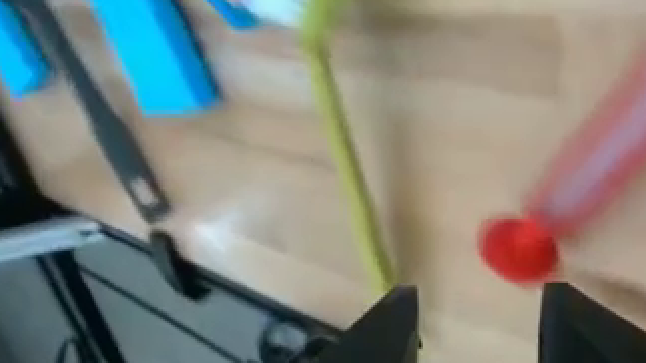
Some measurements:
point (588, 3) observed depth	7 in
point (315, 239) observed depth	14 in
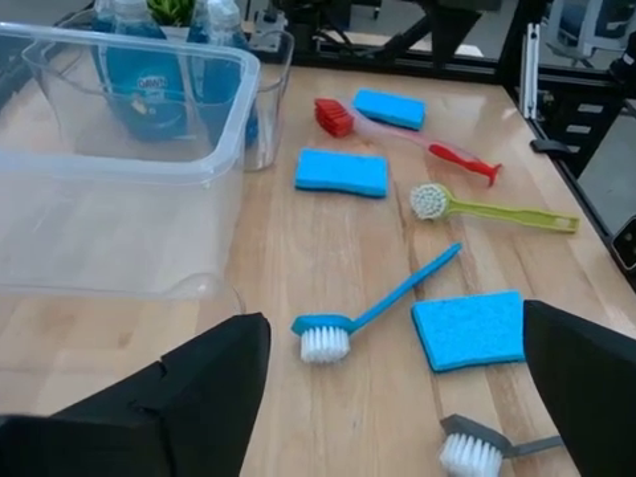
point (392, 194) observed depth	19 in
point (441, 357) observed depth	13 in
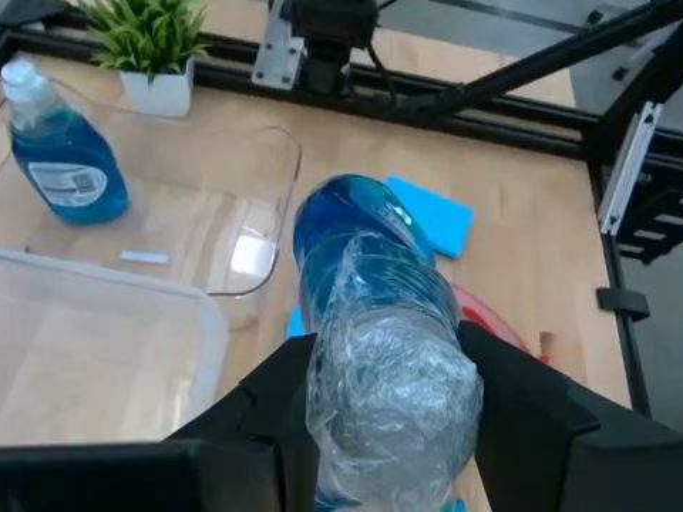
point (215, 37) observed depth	23 in
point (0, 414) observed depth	14 in
